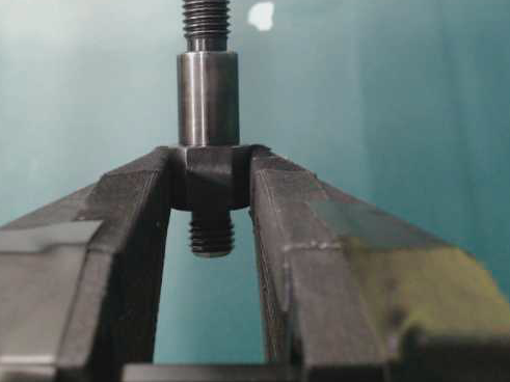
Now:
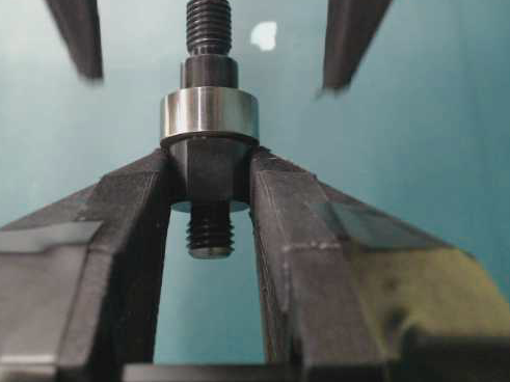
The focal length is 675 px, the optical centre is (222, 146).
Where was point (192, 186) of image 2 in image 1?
moved
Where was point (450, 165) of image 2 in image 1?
[447, 144]
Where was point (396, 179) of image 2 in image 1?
[393, 158]
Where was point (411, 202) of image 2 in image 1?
[409, 182]
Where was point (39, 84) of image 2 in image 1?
[39, 66]
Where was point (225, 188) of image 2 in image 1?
moved
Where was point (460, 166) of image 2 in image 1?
[457, 145]
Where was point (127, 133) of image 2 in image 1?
[126, 114]
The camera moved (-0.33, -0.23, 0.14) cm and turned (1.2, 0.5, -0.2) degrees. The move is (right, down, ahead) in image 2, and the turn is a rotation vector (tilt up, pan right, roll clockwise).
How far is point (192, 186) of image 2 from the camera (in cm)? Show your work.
Same point in image 1: it moved, so can't triangulate
Depth ≈ 15.5 cm
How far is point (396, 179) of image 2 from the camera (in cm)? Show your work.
Same point in image 1: (393, 158)
Lens distortion: small
With the camera's turn undone = (393, 158) rotated by (-1.2, -0.5, 0.2) degrees = (387, 173)
Shift in x = 387 - 396 = -9 px, too small to triangulate
Depth ≈ 26.8 cm
